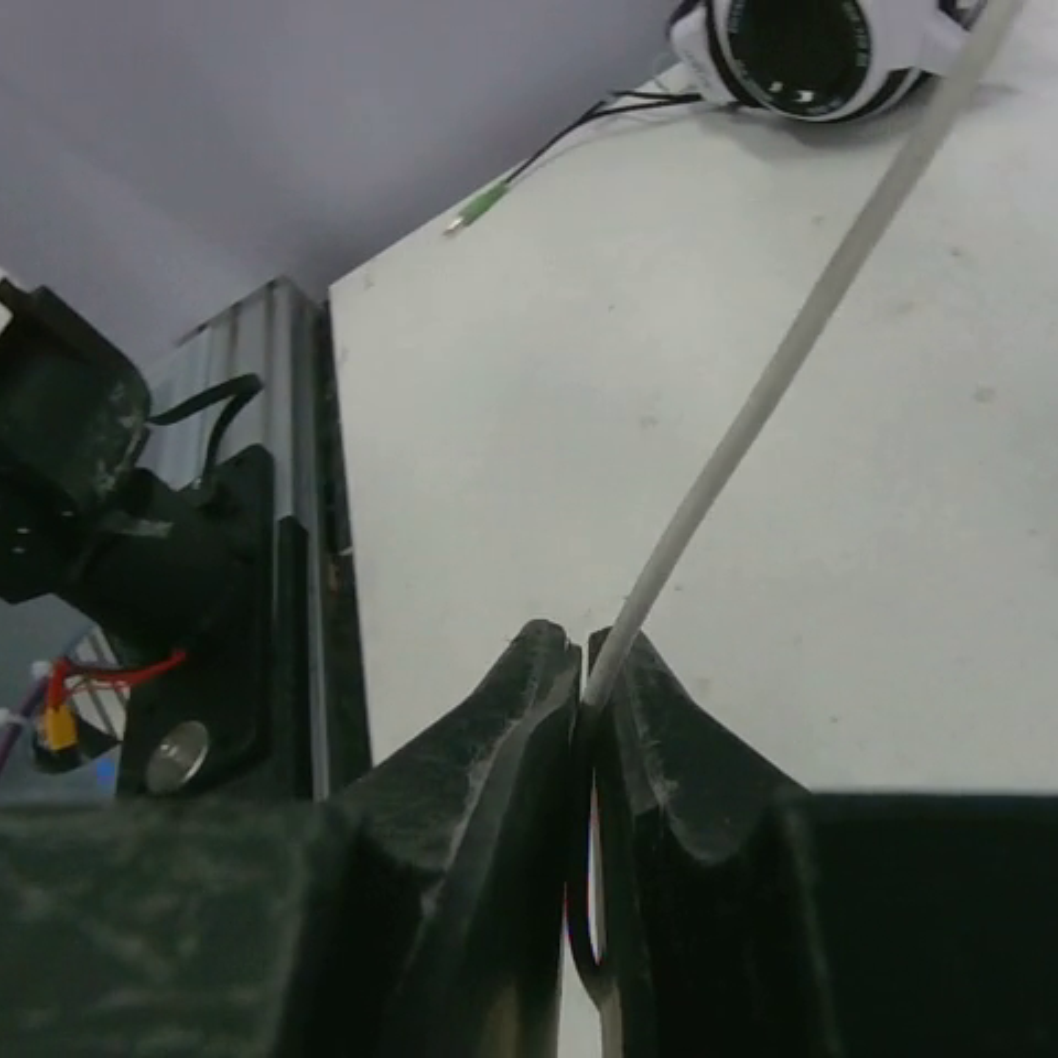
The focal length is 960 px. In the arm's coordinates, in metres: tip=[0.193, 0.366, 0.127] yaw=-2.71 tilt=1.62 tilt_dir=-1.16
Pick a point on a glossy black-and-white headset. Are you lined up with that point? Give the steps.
Glossy black-and-white headset: pixel (818, 60)
Going straight down, the gripper lands at: (815, 920)
Error right in the image ≈ 0.069 m
Error up in the image ≈ 0.329 m
Image right, in the arm's axes = (cos(yaw), sin(yaw)) = (cos(-2.71), sin(-2.71)) = (-0.908, -0.418)
Image up, in the arm's axes = (-sin(yaw), cos(yaw)) = (0.418, -0.908)
Move = error right × image right + error up × image up = 0.069 × (-0.908, -0.418) + 0.329 × (0.418, -0.908) = (0.075, -0.328) m
Goal = tip + move = (0.193, 0.366) + (0.075, -0.328) = (0.268, 0.038) m
Length of the move = √(0.075² + (-0.328)²) = 0.336 m
Lined up (within 0.02 m)? 0.336 ≥ 0.02, so no
